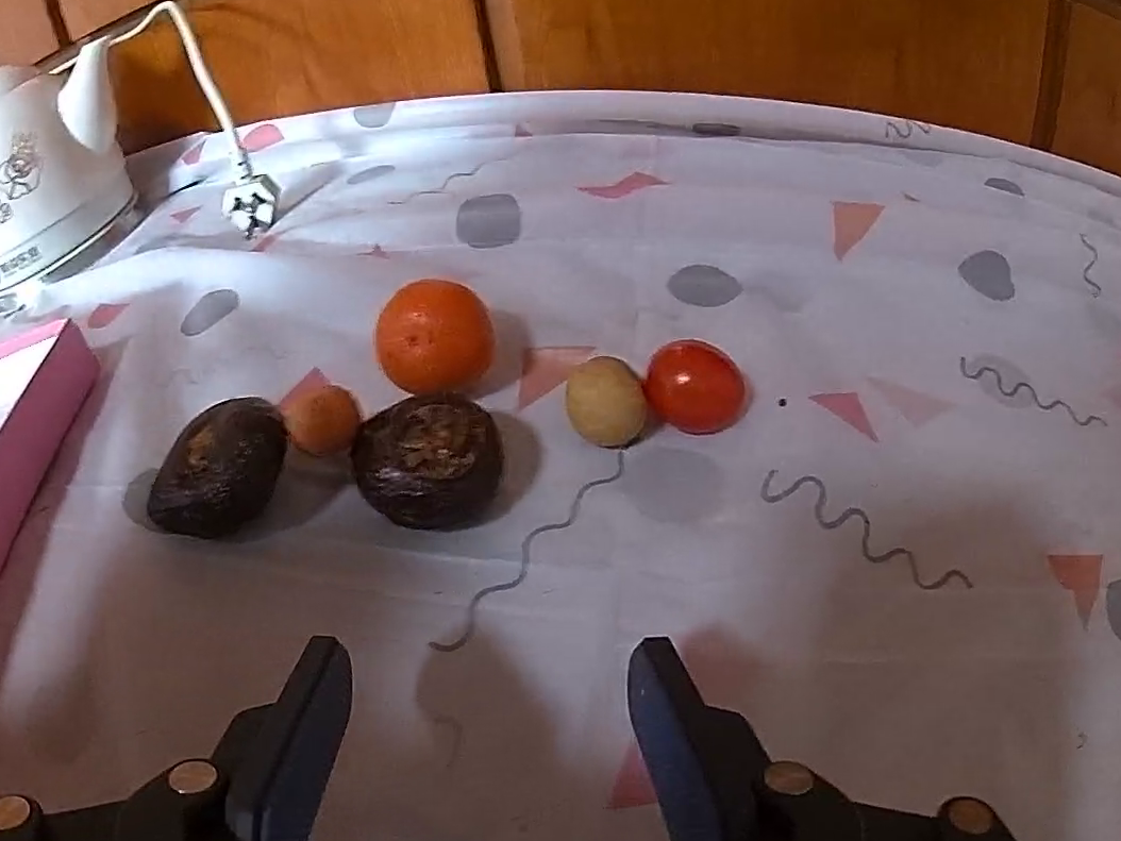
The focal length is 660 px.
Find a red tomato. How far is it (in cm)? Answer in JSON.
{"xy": [693, 383], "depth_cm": 18.2}
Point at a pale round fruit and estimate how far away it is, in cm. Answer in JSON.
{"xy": [605, 398], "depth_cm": 18.2}
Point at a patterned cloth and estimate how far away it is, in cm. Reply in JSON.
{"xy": [1019, 532], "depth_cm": 14.6}
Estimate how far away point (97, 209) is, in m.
0.379
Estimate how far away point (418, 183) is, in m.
0.347
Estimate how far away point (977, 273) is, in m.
0.220
